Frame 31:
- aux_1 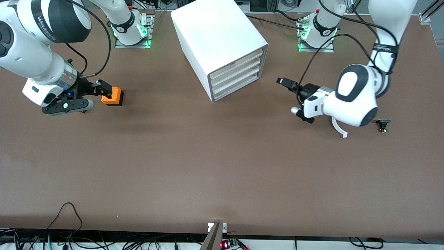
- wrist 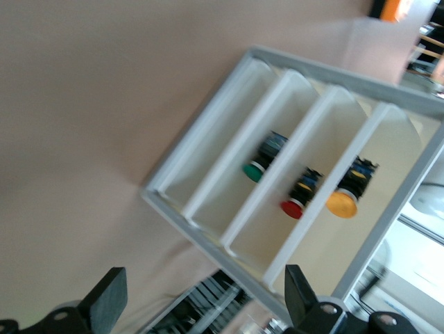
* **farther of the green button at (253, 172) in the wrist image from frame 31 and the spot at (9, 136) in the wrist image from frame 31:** The green button at (253, 172) in the wrist image from frame 31
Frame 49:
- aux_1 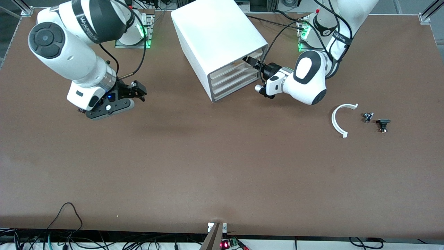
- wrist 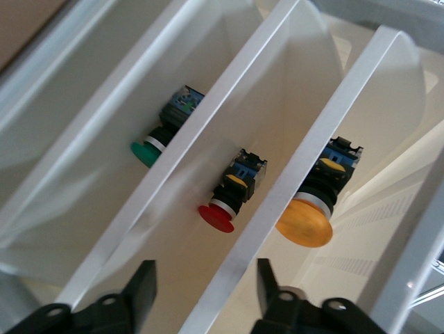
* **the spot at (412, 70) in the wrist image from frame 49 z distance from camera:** 6.9 inches
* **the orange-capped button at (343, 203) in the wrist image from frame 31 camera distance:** 12.1 inches
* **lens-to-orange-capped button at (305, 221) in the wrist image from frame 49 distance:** 6.1 inches
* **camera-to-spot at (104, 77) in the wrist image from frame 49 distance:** 8.7 inches
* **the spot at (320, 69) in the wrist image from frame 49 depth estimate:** 8.7 inches
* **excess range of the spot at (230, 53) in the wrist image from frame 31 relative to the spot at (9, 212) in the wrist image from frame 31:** 4.7 inches
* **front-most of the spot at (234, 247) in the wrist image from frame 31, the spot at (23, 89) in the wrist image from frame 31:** The spot at (23, 89) in the wrist image from frame 31
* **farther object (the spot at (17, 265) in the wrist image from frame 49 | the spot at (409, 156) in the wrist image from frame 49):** The spot at (409, 156) in the wrist image from frame 49
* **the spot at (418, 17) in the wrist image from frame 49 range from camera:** 6.1 inches
